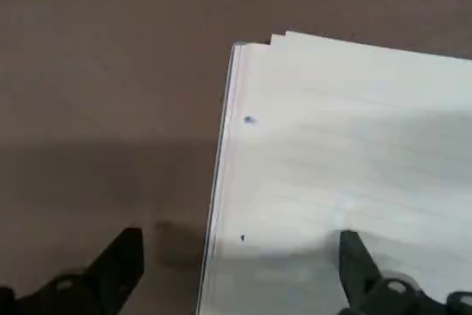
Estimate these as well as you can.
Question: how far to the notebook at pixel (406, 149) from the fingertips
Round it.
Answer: 3 inches.

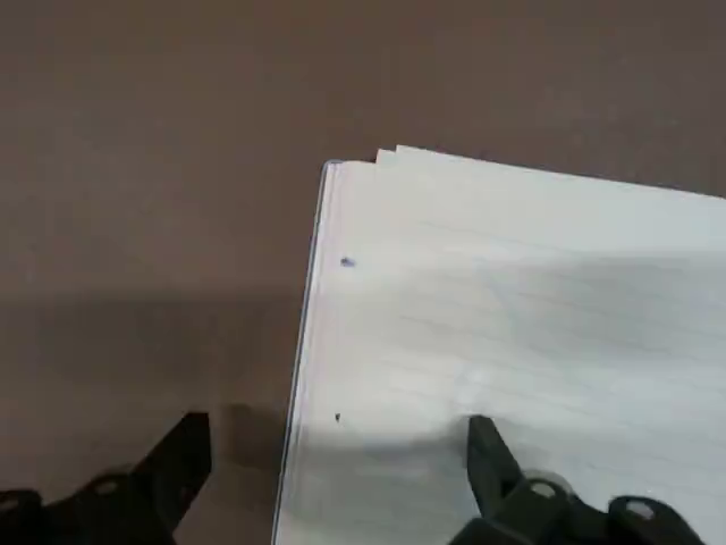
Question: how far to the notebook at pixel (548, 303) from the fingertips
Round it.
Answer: 3 inches.

